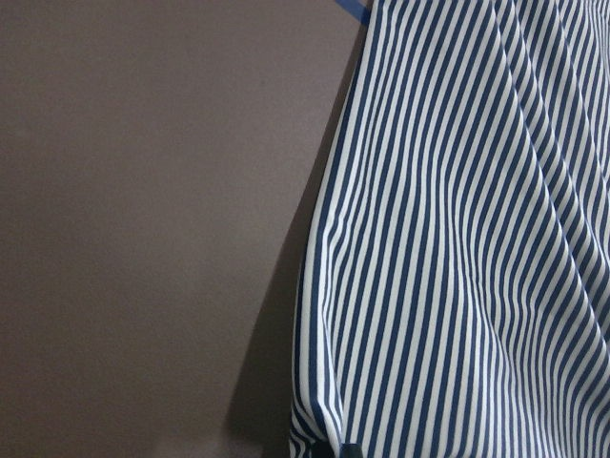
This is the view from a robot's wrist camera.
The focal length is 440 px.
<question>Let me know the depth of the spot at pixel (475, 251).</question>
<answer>I'd say 22.1 centimetres.</answer>
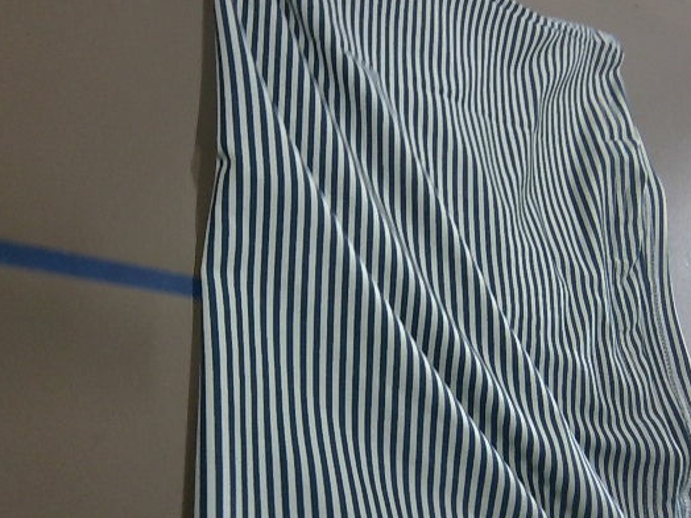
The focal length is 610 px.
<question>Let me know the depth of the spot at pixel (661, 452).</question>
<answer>I'd say 37.3 centimetres.</answer>
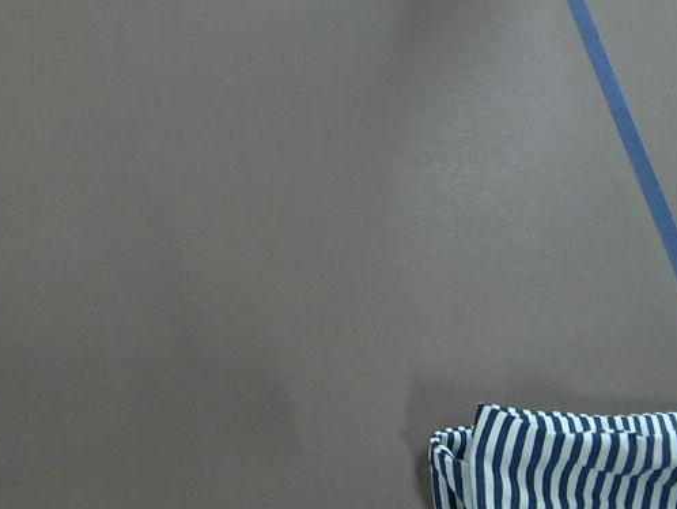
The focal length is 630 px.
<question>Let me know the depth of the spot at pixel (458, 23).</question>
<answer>I'd say 33.2 centimetres.</answer>
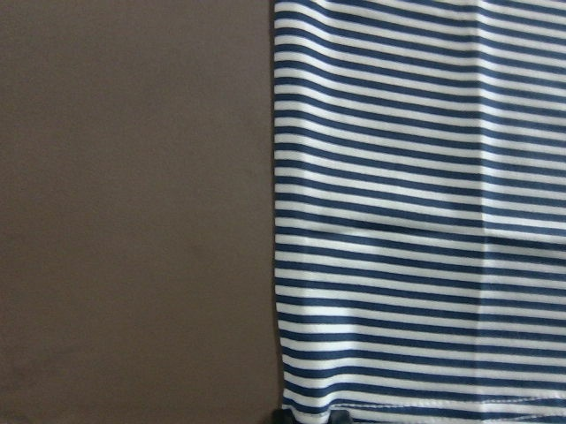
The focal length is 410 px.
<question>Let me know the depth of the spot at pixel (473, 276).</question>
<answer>I'd say 16.5 centimetres.</answer>
